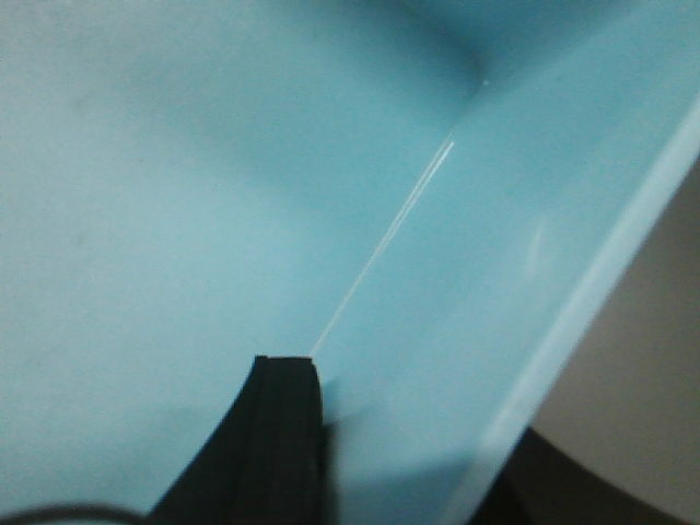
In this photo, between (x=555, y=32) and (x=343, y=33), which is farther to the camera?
(x=343, y=33)

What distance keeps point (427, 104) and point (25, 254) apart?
0.388ft

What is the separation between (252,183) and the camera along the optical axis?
0.152m

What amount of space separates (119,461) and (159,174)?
79mm

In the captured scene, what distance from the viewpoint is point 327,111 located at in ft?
0.511

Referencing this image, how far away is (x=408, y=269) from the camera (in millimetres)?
129

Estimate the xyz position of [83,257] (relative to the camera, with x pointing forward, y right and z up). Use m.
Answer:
(0.148, -0.072, -0.003)

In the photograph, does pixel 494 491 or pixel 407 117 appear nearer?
pixel 494 491

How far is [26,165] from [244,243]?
0.198ft

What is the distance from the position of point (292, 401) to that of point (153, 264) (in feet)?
0.243

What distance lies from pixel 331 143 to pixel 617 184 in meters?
0.091

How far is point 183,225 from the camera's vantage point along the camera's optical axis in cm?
15.1

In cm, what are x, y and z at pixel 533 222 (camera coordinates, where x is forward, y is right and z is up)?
(9.0, 3.1, 0.4)

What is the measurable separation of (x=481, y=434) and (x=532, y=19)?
10.0 centimetres

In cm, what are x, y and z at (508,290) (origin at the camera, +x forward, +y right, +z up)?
(8.4, 2.5, -0.7)

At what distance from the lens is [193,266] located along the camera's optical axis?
0.151 metres

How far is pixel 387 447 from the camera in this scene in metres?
0.084

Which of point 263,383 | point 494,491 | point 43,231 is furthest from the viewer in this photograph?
point 43,231

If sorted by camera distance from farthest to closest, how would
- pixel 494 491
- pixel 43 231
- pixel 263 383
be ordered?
pixel 43 231 → pixel 263 383 → pixel 494 491

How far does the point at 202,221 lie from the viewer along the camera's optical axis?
151 millimetres

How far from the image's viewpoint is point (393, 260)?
14.0 centimetres

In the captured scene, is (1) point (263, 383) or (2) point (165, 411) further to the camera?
(2) point (165, 411)

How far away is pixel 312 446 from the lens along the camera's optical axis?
0.281ft
